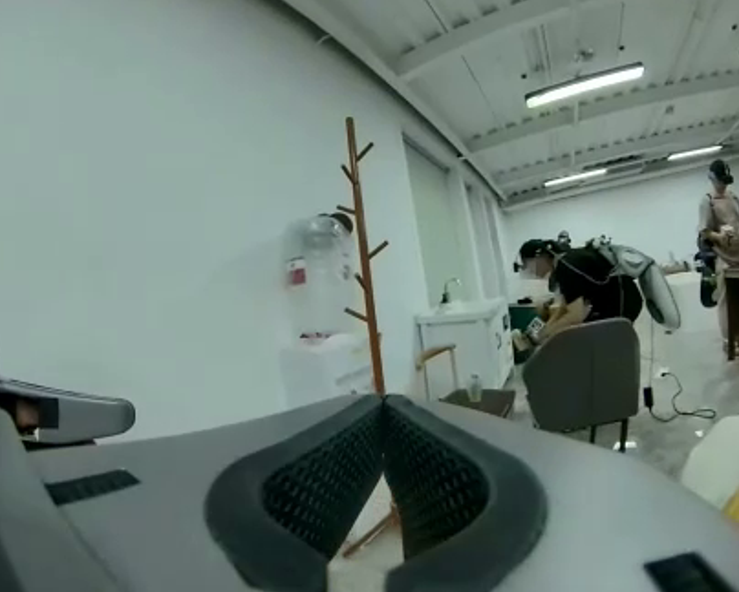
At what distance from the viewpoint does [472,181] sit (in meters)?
3.90

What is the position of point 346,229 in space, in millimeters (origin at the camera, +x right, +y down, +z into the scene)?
(-93, -266, 1084)

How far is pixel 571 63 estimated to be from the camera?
5.790 feet

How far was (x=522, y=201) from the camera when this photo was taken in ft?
14.31

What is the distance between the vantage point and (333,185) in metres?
1.47

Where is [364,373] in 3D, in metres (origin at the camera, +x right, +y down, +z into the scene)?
(-0.018, 0.291, 1.030)

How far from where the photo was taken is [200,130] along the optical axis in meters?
0.88

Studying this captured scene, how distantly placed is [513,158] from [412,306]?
354.8 cm

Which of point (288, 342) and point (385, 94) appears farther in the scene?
point (385, 94)

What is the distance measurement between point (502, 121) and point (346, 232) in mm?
3286

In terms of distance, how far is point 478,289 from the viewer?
336.9 cm

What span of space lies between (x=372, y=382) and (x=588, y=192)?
5.16 metres

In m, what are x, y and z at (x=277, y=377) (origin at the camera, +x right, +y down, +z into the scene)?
(-0.367, 0.328, 1.077)

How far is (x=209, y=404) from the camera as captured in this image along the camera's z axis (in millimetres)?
854

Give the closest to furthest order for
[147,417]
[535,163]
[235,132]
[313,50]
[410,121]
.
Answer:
1. [147,417]
2. [235,132]
3. [313,50]
4. [410,121]
5. [535,163]

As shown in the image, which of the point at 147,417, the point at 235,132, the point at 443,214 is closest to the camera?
the point at 147,417

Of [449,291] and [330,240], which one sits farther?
[449,291]

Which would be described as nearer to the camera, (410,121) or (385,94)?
(385,94)

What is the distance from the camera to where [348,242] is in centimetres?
108.9

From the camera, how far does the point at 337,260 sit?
1.04 m

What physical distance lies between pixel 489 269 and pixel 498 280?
0.30 metres

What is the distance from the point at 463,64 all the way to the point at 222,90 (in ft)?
7.30

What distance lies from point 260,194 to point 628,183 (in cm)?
563.0
